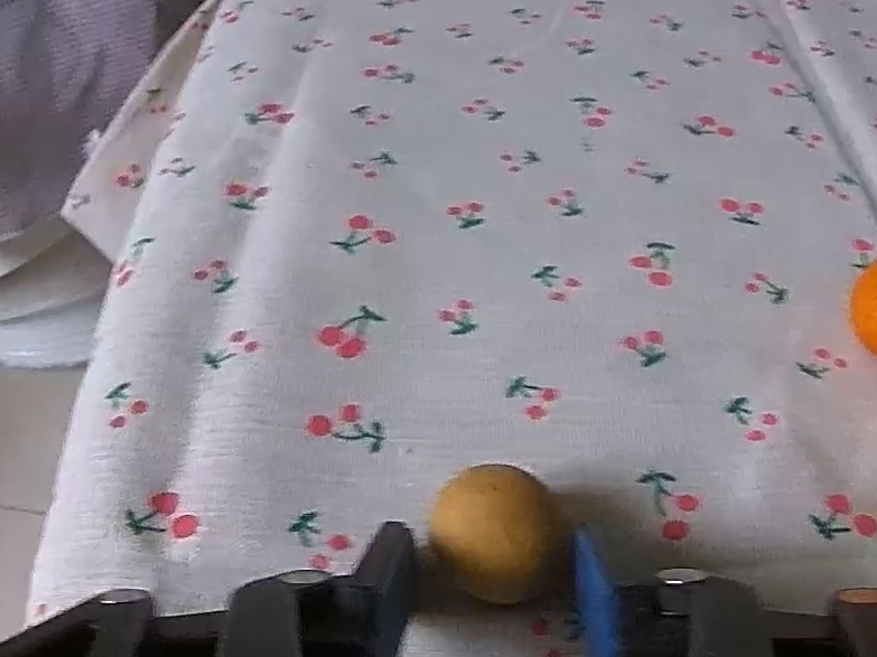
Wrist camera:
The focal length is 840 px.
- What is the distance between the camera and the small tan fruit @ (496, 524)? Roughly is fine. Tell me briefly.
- Depth: 0.15 m.
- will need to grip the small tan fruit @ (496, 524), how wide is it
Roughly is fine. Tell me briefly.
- Best guess: 0.03 m.
